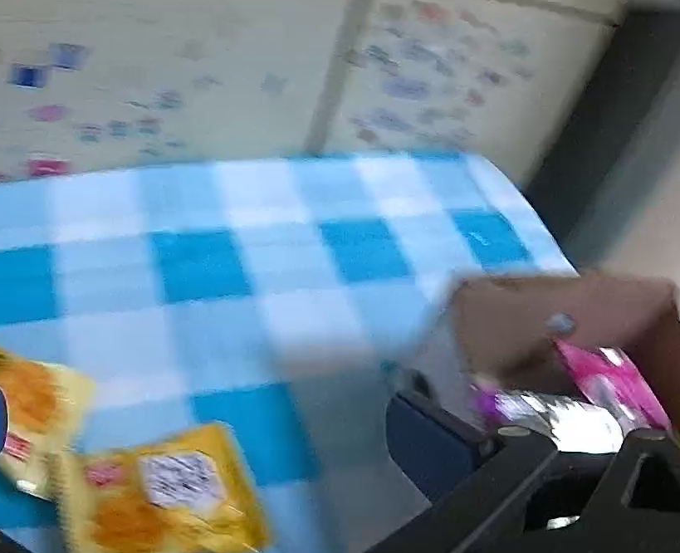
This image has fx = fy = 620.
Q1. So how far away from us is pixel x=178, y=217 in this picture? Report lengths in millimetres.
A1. 368 millimetres

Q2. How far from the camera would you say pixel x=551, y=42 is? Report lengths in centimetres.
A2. 46.4 centimetres

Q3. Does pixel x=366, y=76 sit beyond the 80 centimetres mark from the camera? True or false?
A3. False

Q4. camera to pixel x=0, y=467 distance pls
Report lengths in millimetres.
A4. 230 millimetres

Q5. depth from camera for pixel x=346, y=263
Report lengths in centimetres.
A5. 38.8 centimetres

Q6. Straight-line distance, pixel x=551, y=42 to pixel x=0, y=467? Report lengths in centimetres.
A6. 48.4 centimetres

